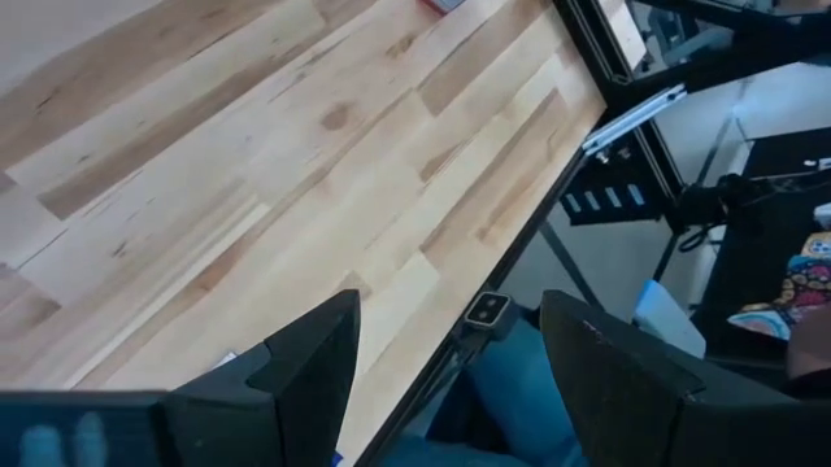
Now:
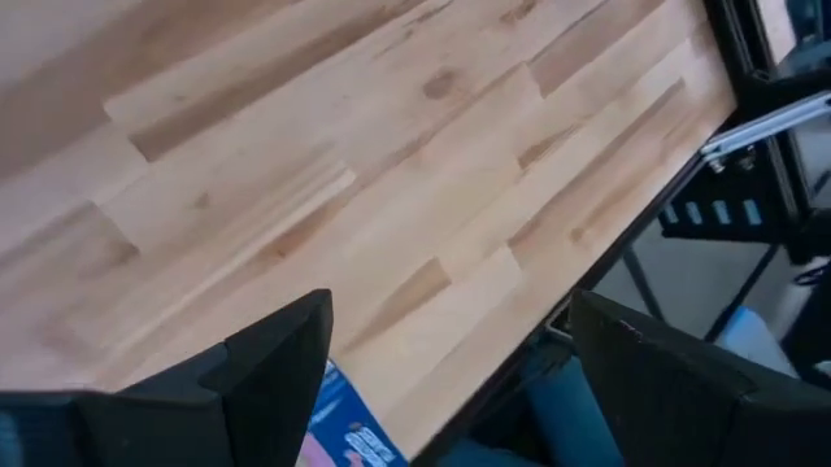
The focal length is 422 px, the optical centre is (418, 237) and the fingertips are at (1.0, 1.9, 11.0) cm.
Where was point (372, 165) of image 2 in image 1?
[282, 195]
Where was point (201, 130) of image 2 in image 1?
[112, 184]
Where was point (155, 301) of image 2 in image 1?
[81, 351]
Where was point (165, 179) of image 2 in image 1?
[80, 234]
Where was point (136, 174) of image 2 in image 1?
[50, 233]
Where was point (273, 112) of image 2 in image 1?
[181, 159]
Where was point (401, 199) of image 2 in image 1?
[315, 222]
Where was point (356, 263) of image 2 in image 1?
[279, 287]
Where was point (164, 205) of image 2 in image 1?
[82, 259]
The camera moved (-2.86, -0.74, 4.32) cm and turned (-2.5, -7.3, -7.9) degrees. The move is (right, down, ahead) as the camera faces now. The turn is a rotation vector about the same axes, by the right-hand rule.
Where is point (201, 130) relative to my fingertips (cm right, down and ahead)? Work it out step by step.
In image 1: (112, 184)
Lens distortion: small
Without the rotation = (112, 184) rotated by (2.5, 7.3, 7.9) degrees = (196, 135)
Disparity in x = 196 - 201 = -5 px, too small to triangulate
Depth by eye ≈ 28.8 cm
Right of the camera = (x - centre x) × depth / focal length = (201 - 418) × 28.8 / 422 = -14.8 cm
Down from the camera = (y - centre y) × depth / focal length = (130 - 237) × 28.8 / 422 = -7.3 cm
Offset = (right, down, depth) - fingertips = (-14.8, -7.3, 28.8) - (1.0, 1.9, 11.0) = (-15.8, -9.2, 17.8) cm
Between the fingers? no
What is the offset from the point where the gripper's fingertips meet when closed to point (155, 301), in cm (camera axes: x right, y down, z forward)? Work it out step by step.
In image 1: (81, 351)
Lens distortion: small
Without the rotation = (81, 351) rotated by (2.5, 7.3, 7.9) degrees = (154, 283)
Disparity in y = 283 - 301 = -18 px
Pixels from centre = 283 - 237 = 46 px
Depth = (focal length × move down - pixels from centre × move ahead) / disparity = (422 × (-0.74) - 46 × 4.32) / (-18) = (-312.28 - 198.72) / (-18) = -511 / (-18) = 28.4 cm
Right of the camera ≈ -17.9 cm
Down from the camera ≈ 4.4 cm
Offset = (right, down, depth) - fingertips = (-17.9, 4.4, 28.4) - (1.0, 1.9, 11.0) = (-18.9, 2.5, 17.4) cm
Between the fingers? no
